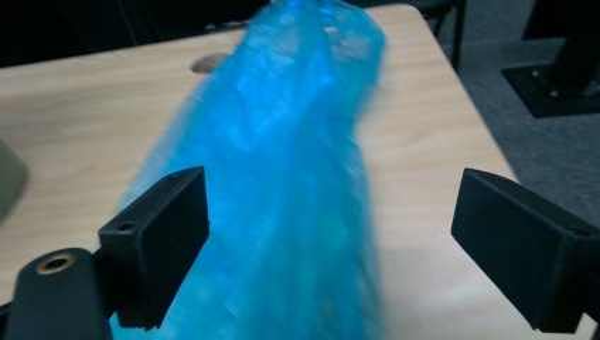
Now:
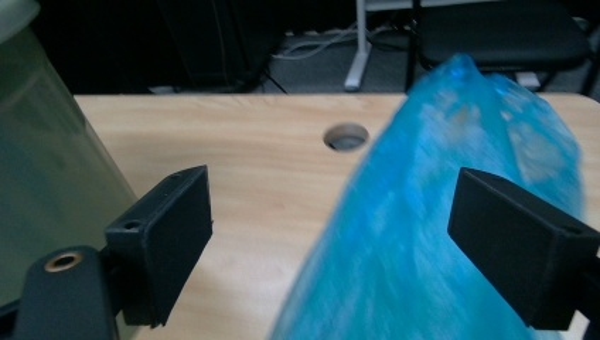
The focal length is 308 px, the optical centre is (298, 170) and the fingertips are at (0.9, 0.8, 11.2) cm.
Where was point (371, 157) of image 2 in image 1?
[218, 74]
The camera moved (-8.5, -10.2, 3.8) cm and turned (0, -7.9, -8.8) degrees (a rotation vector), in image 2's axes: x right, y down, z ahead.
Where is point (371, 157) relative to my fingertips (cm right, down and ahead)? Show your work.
Match in image 1: (218, 74)
Lens distortion: small
Corrected for the turn = (218, 74) rotated by (0, 7.9, 8.8) degrees = (277, 68)
Disparity in x = 277 − 371 = -94 px
Pixels from centre = 277 − 298 = -21 px
Depth = (focal length × move right − pixels from centre × move ahead) ÷ disparity = (308 × (-8.5) − (-21) × 3.8) ÷ (-94) = (-2618 − (-79.8)) ÷ (-94) = -2538.2 ÷ (-94) = 27.0 cm
Right of the camera = (x − centre x) × depth ÷ focal length = (371 − 298) × 27.0 ÷ 308 = 6.4 cm
Down from the camera = (y − centre y) × depth ÷ focal length = (157 − 170) × 27.0 ÷ 308 = -1.1 cm
From the fingertips = (right, down, depth) − fingertips = (6.4, -1.1, 27.0) − (0.9, 0.8, 11.2) = (5.5, -1.9, 15.8) cm
If I closed now, would that point be between the fingertips? no
